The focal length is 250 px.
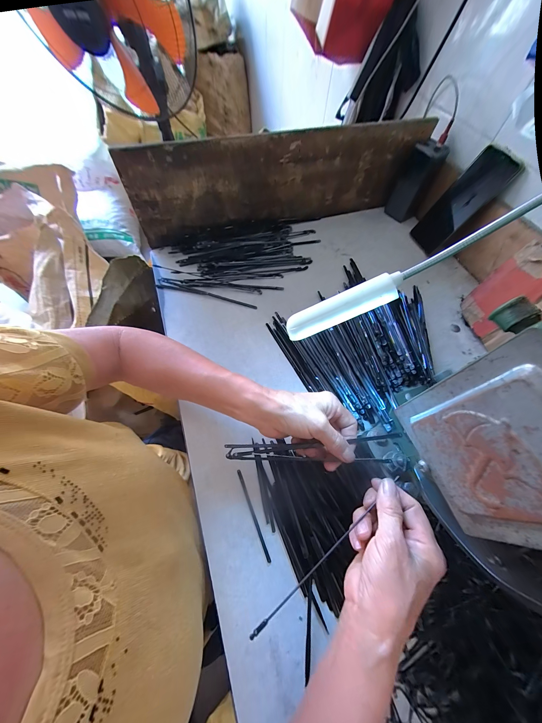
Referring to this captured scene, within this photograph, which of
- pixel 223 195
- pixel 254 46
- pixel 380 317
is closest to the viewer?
pixel 380 317

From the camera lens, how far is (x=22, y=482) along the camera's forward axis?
6.03 inches

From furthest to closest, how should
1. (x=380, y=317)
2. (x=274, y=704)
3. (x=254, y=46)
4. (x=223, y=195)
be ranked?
(x=254, y=46)
(x=223, y=195)
(x=380, y=317)
(x=274, y=704)

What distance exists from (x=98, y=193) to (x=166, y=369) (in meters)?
1.716

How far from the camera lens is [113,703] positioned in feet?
0.450

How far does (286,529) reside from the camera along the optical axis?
0.915 ft

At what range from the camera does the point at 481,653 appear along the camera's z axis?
22.7cm

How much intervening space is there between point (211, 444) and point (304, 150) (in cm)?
51.2

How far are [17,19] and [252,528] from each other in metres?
1.319

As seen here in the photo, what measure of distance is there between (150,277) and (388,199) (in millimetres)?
567

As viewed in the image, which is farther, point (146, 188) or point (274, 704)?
point (146, 188)

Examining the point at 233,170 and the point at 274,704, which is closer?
the point at 274,704

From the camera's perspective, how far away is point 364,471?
0.293 m

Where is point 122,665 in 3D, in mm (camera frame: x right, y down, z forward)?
(-89, 182, 148)

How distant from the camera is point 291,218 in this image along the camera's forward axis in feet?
1.723

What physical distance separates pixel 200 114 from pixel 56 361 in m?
1.520

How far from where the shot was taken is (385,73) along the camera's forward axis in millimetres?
491

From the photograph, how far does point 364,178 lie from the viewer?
1.669 feet

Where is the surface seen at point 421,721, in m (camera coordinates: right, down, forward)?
(0.133, 0.317, 0.217)

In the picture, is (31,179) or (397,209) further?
(31,179)

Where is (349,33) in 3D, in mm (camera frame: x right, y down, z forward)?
(152, -633, 475)

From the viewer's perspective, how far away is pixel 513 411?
0.110 metres

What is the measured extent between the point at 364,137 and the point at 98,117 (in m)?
1.258
